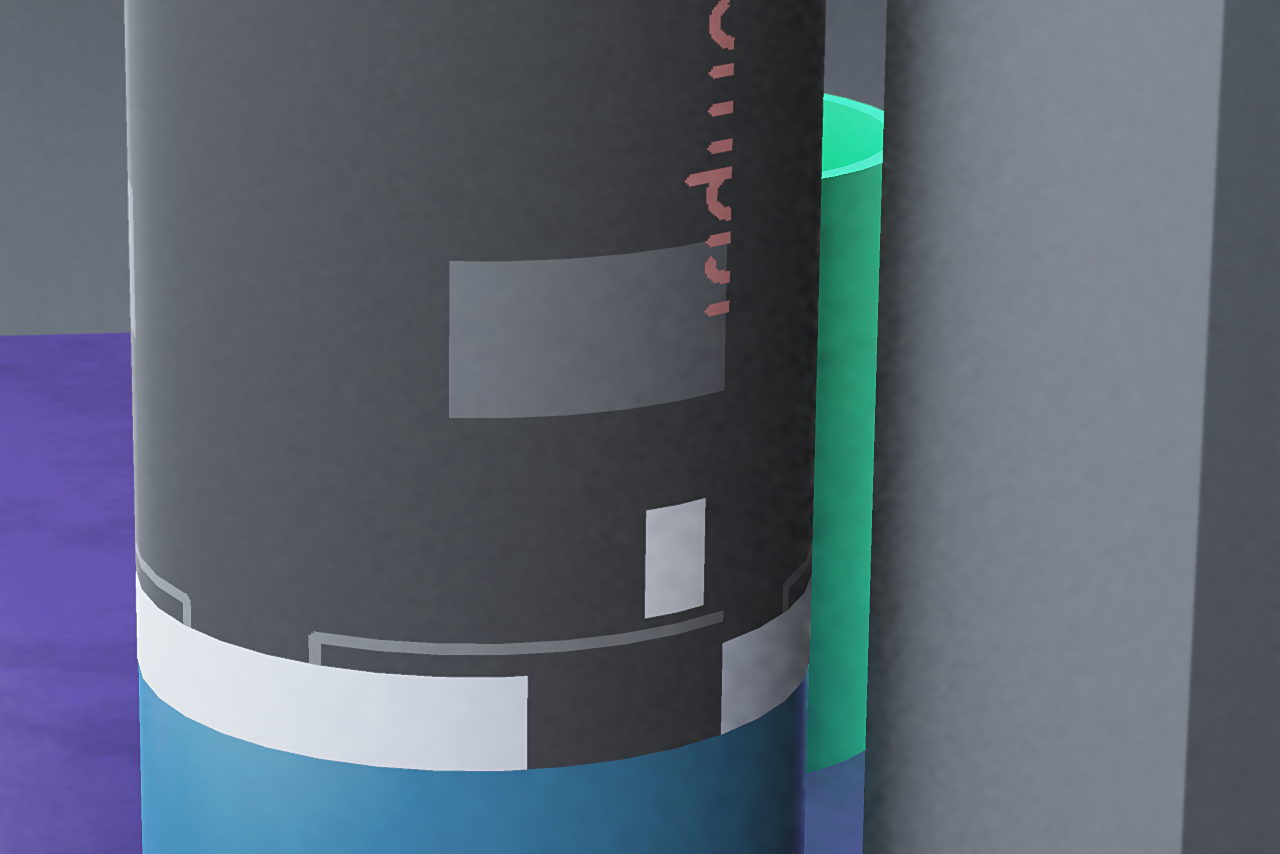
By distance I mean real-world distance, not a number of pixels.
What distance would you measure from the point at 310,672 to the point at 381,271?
0.053 m

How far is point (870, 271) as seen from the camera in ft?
2.149

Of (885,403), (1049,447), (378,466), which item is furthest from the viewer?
(885,403)

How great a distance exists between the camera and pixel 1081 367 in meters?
0.436

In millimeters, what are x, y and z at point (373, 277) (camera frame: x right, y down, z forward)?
(-32, -18, 541)

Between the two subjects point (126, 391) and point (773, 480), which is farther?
point (126, 391)

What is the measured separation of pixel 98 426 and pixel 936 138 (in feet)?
1.069

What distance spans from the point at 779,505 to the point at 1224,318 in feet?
0.662

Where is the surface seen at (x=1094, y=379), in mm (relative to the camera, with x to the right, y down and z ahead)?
(43, -4, 429)

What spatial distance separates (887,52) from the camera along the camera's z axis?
1.911 ft

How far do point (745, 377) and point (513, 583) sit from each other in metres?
0.039

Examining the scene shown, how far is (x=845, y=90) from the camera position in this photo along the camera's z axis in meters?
1.015

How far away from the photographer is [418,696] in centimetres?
55.5

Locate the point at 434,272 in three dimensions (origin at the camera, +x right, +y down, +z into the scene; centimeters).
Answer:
(-2.4, -1.8, 54.0)

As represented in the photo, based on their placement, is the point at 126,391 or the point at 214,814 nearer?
the point at 214,814

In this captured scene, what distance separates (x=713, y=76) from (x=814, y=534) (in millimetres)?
129

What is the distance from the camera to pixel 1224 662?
383 millimetres

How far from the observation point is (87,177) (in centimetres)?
99.7

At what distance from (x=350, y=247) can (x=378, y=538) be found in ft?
0.118

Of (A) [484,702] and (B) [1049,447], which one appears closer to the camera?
(B) [1049,447]

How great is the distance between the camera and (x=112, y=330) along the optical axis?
3.307 feet

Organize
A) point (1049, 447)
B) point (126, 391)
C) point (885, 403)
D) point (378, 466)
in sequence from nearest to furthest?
point (1049, 447) → point (378, 466) → point (885, 403) → point (126, 391)

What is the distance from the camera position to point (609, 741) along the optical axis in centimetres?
56.1
